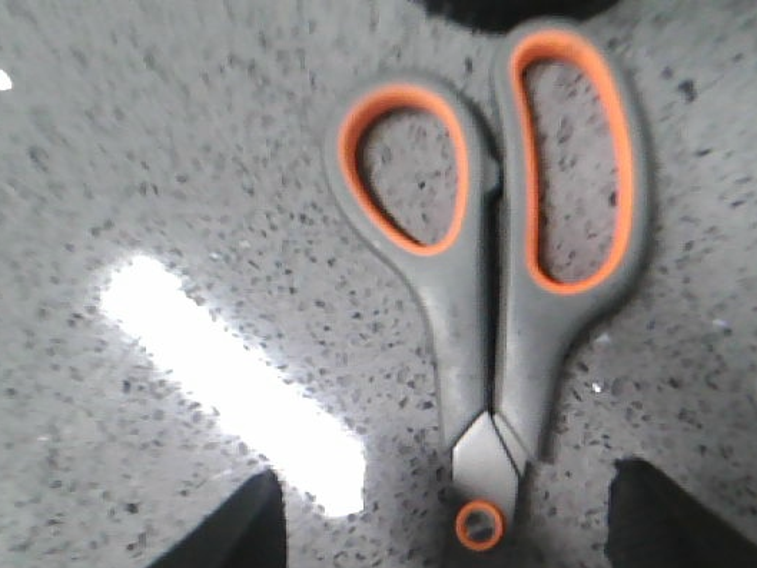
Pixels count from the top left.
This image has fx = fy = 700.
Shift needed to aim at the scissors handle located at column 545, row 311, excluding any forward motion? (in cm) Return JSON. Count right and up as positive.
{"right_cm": 2.1, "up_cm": 1.8}
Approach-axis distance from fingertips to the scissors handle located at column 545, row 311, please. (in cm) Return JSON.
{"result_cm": 5.5}
